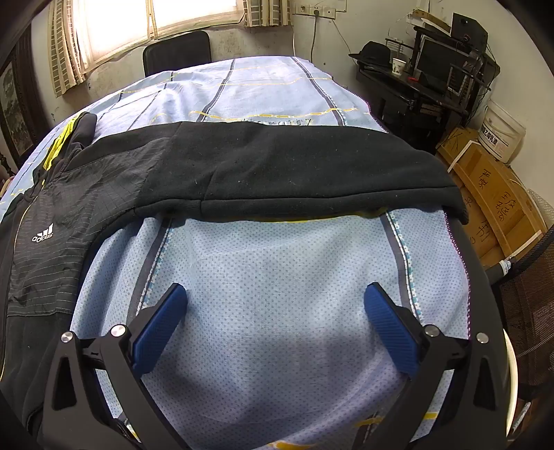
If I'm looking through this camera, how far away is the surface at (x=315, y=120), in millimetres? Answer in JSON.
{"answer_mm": 212}

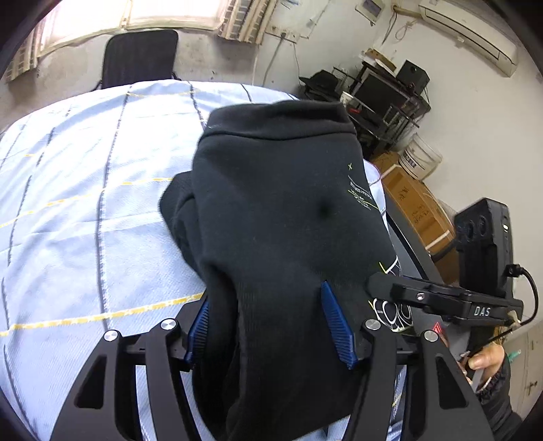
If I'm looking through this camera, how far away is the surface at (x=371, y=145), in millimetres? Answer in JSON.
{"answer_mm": 1163}

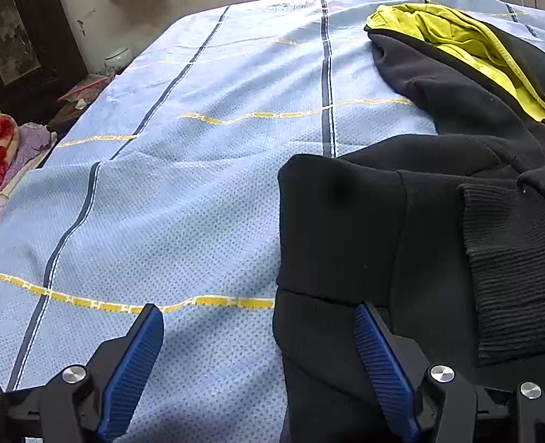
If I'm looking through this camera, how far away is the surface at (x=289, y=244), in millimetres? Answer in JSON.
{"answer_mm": 137}

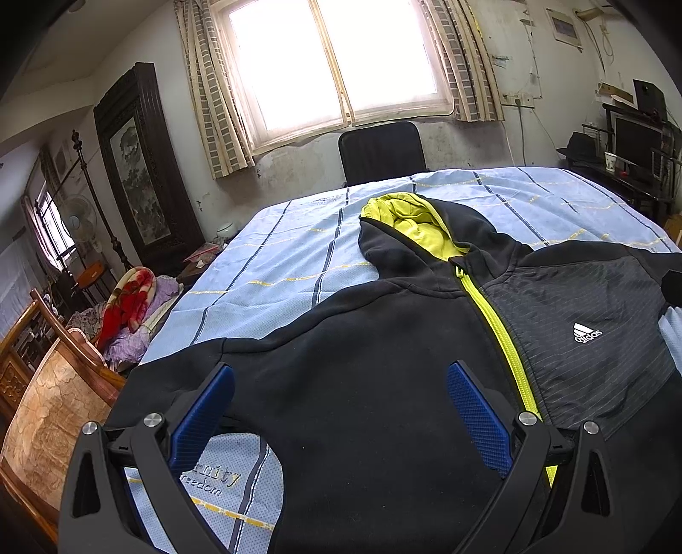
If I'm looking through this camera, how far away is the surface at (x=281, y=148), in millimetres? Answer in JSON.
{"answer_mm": 1282}

